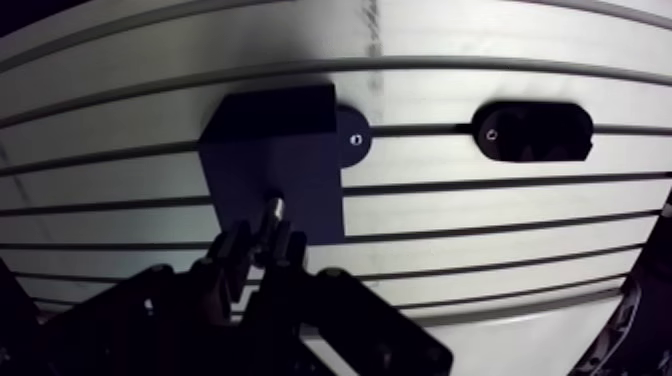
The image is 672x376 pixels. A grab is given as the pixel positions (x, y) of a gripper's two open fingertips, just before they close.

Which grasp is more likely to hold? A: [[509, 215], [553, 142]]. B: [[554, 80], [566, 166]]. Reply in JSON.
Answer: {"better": "B", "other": "finger_hits_object"}

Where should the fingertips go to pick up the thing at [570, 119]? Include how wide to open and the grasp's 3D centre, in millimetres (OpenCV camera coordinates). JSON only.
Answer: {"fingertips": [[537, 82], [542, 168]], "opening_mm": 74, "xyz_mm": [153, -51, 248]}

